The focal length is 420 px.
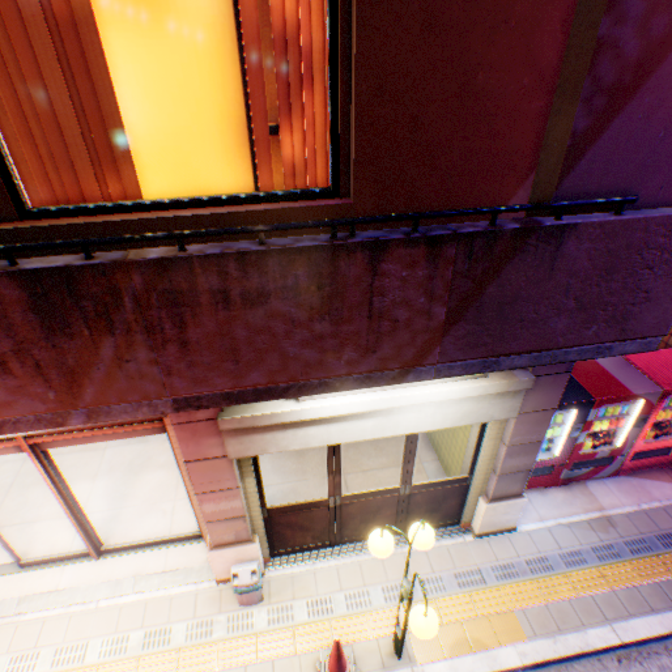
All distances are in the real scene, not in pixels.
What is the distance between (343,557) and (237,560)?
1616 millimetres

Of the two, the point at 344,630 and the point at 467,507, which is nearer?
the point at 344,630

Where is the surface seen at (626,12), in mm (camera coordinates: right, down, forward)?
(1544, -1718, 2294)

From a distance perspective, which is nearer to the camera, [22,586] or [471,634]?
[471,634]

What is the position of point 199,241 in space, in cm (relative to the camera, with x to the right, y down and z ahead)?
(-122, -84, 373)

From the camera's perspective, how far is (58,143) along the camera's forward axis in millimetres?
3431

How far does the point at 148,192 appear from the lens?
4.02m

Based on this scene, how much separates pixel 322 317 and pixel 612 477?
740cm

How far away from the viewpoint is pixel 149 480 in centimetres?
755

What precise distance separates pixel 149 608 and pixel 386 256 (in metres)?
6.08

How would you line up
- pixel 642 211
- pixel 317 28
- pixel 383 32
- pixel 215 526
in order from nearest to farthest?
pixel 642 211, pixel 383 32, pixel 317 28, pixel 215 526

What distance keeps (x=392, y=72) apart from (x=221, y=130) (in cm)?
160

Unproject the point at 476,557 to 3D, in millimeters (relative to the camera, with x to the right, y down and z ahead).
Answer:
(2132, 3377, 6353)

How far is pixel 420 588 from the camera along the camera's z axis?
19.6ft

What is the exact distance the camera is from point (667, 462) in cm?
760

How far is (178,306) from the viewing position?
102 inches

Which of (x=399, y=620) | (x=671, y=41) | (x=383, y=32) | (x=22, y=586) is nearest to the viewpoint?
(x=671, y=41)

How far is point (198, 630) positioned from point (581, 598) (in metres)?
5.32

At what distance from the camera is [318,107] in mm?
3657

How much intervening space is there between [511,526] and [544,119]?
5.79 metres

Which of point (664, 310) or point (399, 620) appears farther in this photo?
point (399, 620)

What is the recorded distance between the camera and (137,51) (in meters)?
3.44

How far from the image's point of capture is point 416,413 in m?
4.83
